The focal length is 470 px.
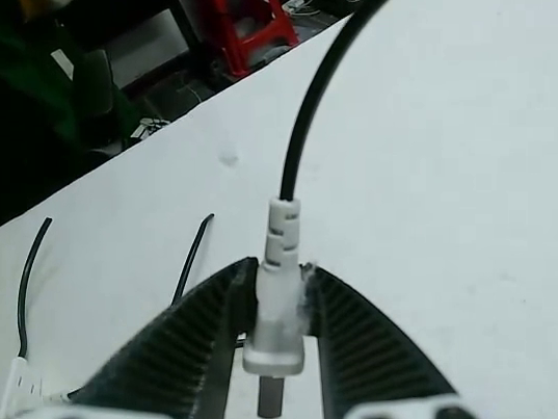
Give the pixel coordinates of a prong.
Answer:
(269, 397)

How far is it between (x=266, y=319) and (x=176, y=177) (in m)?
0.327

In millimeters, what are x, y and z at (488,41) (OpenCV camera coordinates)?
(181, -145, 404)

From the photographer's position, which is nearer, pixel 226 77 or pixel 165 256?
pixel 165 256

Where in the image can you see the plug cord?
(308, 112)

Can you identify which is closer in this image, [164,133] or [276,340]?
[276,340]

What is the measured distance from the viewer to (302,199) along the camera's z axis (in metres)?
0.365

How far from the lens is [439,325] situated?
267 mm

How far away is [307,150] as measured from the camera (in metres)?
0.398

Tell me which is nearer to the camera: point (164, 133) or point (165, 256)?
point (165, 256)

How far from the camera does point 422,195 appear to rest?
328mm

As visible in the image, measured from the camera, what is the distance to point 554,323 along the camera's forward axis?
24.8cm

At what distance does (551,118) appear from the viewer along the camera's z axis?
0.330m

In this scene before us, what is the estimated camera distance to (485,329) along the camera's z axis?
0.258 m

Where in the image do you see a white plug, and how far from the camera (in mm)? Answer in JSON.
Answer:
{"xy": [271, 314], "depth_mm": 123}

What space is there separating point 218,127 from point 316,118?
10.0 cm

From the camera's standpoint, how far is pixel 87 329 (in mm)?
359

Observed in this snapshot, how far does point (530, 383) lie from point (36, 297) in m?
0.367

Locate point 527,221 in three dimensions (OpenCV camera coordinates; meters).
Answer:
(0.153, 0.008, 0.289)

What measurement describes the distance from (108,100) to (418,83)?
1.241 ft
